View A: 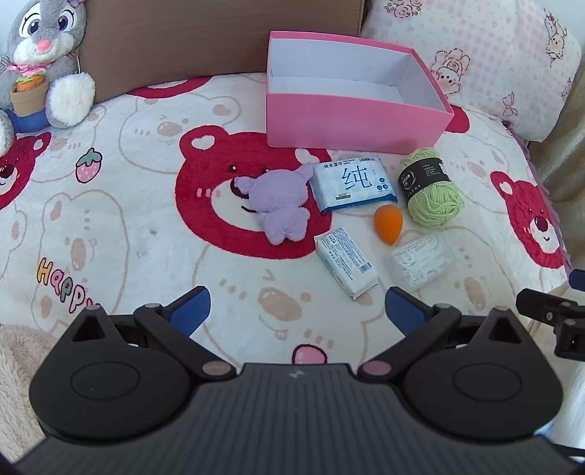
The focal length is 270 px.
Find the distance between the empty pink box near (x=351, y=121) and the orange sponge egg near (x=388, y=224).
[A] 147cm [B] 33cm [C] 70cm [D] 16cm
D
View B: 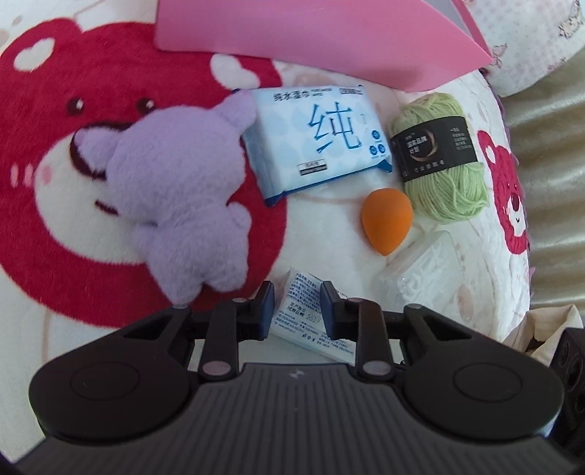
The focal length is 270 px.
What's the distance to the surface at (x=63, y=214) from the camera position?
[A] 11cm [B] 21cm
A
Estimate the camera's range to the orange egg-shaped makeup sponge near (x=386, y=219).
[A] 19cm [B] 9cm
A
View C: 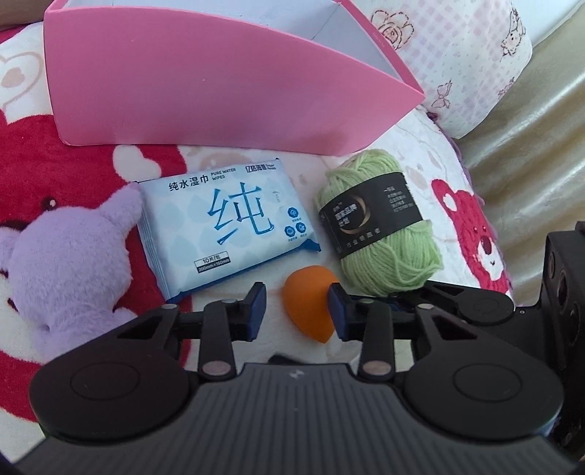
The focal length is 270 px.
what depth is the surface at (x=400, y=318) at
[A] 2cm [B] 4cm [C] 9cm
C
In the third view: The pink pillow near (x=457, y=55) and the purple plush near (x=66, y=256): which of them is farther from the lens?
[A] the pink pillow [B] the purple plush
A
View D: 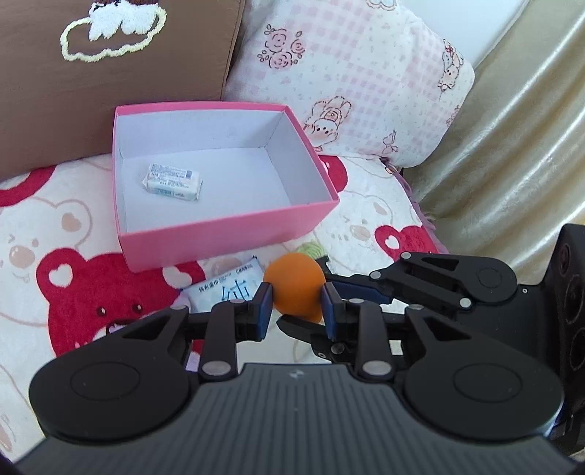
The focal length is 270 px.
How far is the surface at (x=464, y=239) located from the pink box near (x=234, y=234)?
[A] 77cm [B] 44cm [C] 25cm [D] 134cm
A
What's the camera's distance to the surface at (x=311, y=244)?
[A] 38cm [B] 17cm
A
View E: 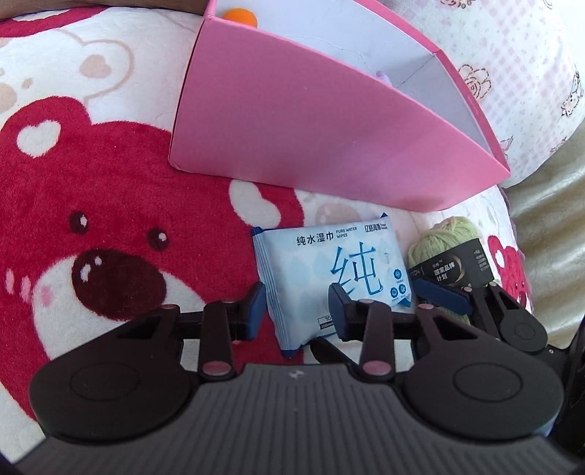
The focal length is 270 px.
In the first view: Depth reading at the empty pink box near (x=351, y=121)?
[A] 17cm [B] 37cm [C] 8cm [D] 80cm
B
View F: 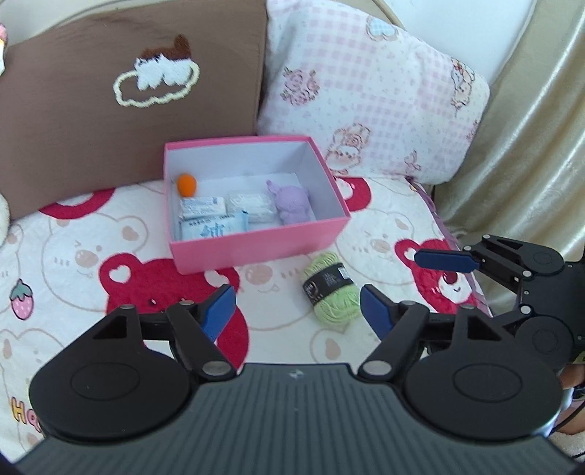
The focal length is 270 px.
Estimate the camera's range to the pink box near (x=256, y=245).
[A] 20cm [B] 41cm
B
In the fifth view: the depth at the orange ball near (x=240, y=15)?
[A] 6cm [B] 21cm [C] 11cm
B
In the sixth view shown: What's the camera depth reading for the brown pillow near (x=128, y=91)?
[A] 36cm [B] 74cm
A
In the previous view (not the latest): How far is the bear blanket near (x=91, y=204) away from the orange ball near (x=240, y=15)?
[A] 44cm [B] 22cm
B
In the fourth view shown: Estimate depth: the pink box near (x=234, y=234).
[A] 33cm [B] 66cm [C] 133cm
A
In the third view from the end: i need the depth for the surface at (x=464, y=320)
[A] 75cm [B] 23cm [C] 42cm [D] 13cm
D
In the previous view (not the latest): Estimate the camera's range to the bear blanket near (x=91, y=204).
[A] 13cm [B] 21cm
A
